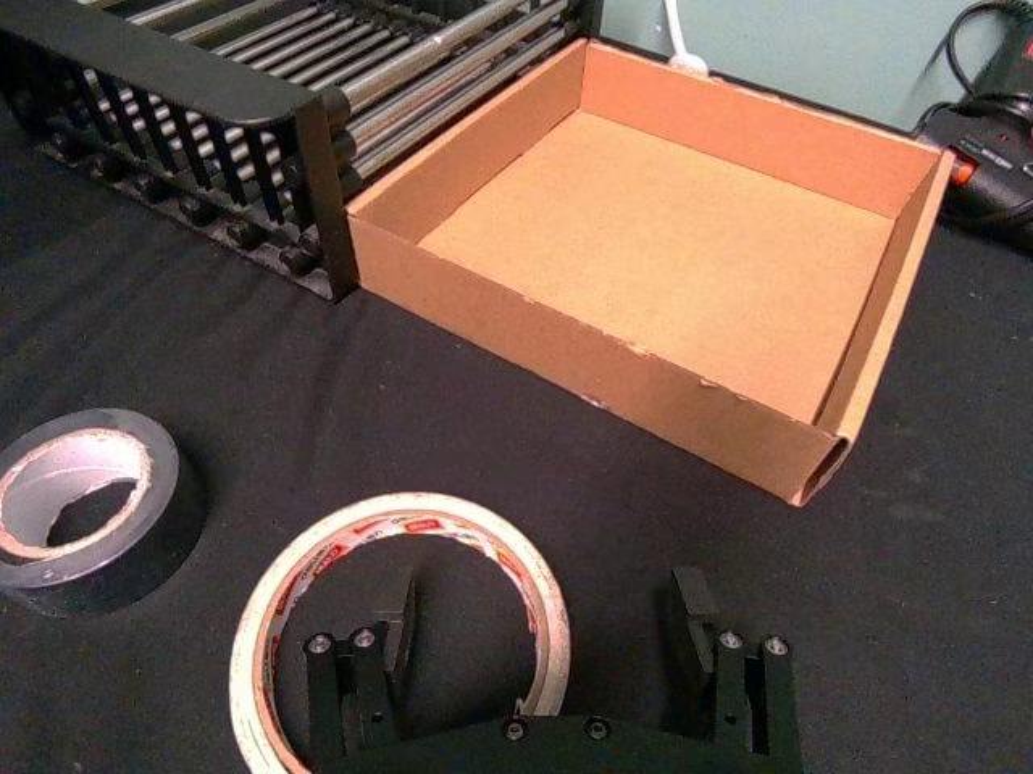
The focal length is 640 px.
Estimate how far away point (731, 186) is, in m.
0.336
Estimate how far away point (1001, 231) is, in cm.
30.6
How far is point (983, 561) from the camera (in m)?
0.207
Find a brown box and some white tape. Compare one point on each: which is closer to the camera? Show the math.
Brown box: at (690, 249), depth ≈ 30.1 cm
White tape: at (414, 515), depth ≈ 20.4 cm
Depths: 20.4 < 30.1
Closer to the camera: white tape
